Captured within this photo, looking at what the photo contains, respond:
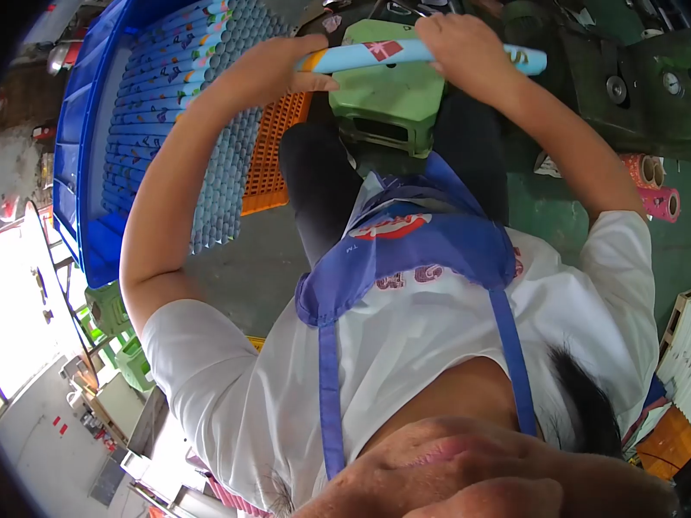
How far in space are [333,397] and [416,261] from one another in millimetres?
120

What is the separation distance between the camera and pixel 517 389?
13.7 cm

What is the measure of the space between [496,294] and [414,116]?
0.518m

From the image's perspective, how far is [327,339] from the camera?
0.683 ft

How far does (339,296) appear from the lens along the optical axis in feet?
0.757

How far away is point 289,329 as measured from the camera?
0.731ft

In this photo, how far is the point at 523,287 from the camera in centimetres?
17.8

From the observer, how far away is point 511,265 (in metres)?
0.206

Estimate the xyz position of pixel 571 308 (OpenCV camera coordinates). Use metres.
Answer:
(0.174, 0.038, 0.148)

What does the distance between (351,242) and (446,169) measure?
353mm

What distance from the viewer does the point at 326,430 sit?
0.511 ft

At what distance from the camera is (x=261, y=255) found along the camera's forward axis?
4.260 feet

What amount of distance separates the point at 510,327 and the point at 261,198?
939 millimetres

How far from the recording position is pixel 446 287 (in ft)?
0.745

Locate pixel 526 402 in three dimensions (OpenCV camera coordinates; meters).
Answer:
(0.122, 0.099, 0.130)

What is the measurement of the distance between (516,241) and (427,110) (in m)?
0.454

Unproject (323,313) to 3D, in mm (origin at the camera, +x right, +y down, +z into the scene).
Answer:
(-19, 47, 229)
